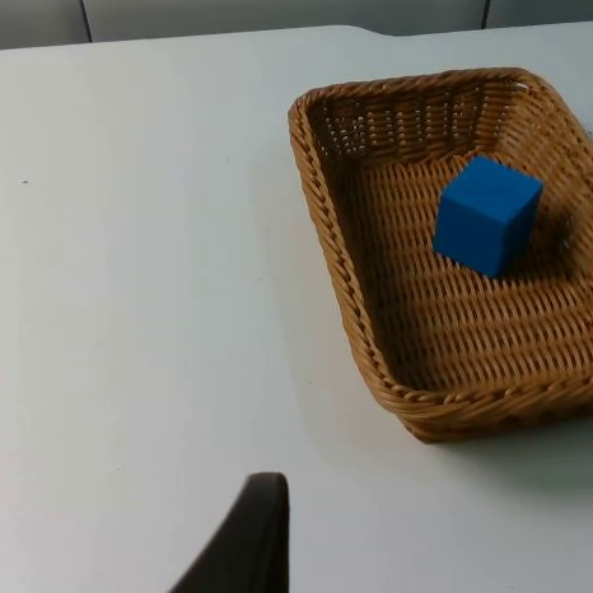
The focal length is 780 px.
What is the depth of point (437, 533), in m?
0.419
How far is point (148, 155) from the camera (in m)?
0.636
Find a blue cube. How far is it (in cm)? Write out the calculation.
Location: (486, 211)
Edges: (464, 264), (506, 167)
Size in pixels = sqrt((506 - 464)^2 + (264 - 167)^2) = 106 px
Actual size ≈ 6.9 cm
Distance from the camera = focal length * actual size / size in pixels = 780 * 6.9 / 106 = 50.8 cm
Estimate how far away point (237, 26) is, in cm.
80.4
